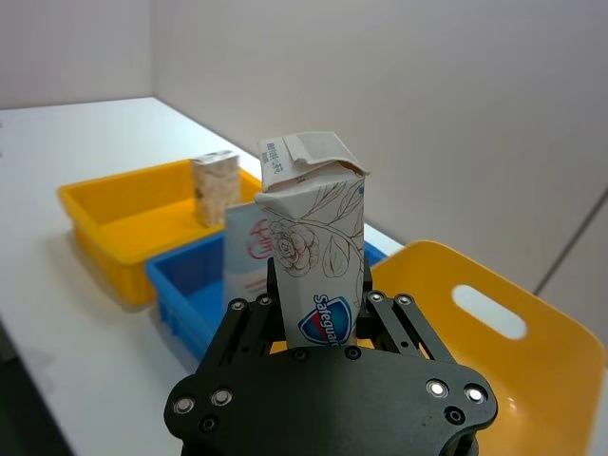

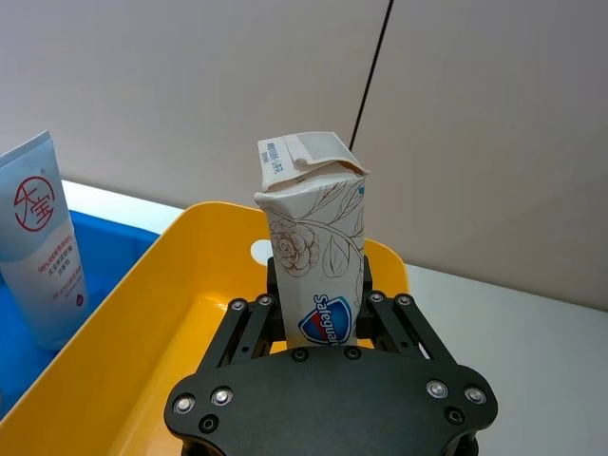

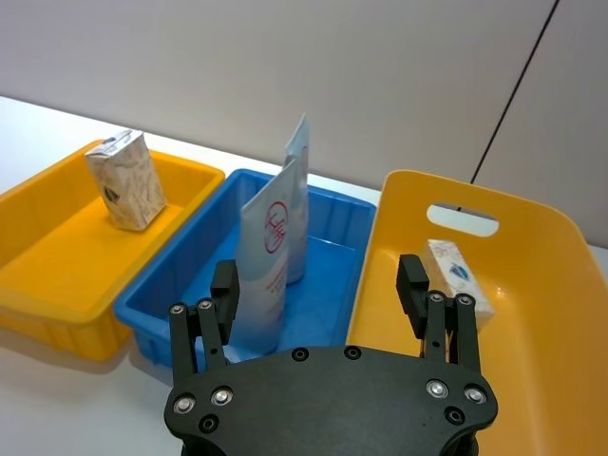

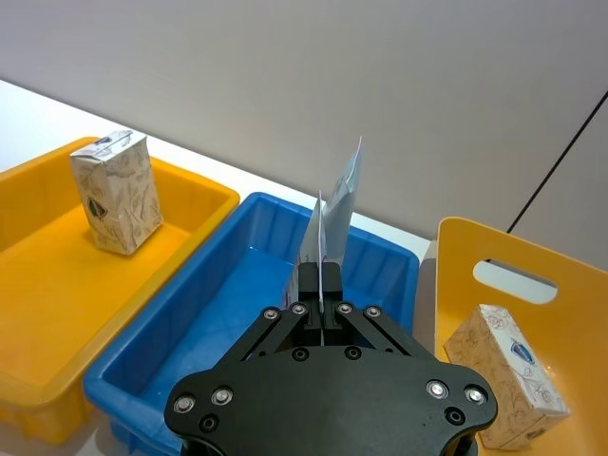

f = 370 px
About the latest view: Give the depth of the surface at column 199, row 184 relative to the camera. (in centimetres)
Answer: 37.4 cm
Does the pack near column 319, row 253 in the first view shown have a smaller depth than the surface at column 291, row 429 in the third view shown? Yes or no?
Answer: no
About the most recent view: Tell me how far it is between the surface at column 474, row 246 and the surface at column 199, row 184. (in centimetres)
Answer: 27.7 cm
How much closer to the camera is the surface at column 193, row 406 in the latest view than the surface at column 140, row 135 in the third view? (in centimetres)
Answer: 30.7 cm
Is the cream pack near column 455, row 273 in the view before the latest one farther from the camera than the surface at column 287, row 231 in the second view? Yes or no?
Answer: yes
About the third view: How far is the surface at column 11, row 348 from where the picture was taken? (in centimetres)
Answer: 30.8 cm
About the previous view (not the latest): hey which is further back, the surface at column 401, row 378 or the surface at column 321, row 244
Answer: the surface at column 321, row 244
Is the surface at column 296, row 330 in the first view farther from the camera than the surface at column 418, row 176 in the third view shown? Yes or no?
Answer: no
